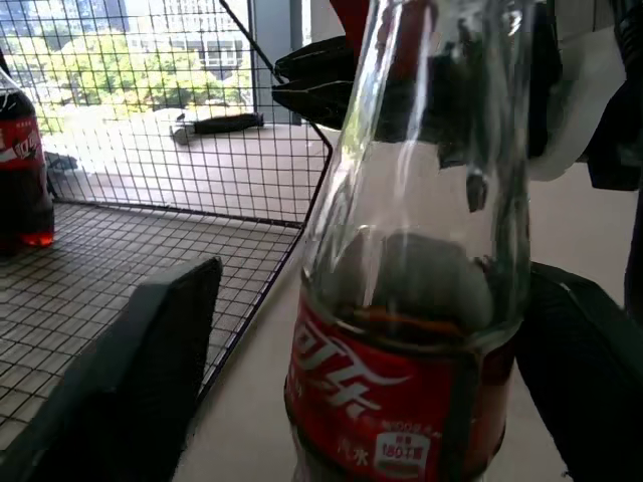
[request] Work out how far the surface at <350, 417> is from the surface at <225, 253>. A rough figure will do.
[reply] ~227 mm
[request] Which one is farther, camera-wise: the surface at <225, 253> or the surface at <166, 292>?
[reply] the surface at <225, 253>
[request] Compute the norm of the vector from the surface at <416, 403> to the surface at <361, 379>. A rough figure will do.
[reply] ~10 mm
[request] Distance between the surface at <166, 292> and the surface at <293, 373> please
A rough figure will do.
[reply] ~33 mm
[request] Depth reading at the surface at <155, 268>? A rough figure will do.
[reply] ~273 mm
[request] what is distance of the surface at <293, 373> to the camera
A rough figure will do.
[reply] ~86 mm
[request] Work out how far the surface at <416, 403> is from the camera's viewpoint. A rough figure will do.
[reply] ~69 mm
